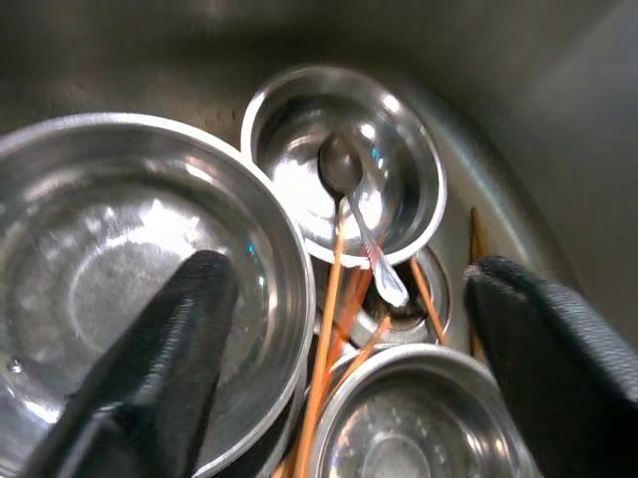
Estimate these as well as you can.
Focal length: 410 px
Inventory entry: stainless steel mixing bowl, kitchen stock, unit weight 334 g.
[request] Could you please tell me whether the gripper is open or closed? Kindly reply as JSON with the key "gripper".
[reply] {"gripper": "open"}
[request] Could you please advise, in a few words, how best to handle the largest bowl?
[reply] Grip its rim firmly and keep it level.
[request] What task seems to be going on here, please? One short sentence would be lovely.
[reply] The gripper seems to be reaching in to pick up items from a metal sink.
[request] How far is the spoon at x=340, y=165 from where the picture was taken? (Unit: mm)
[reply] 292 millimeters
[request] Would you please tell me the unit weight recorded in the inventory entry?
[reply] 334 g
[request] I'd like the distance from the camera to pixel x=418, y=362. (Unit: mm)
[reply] 230 millimeters
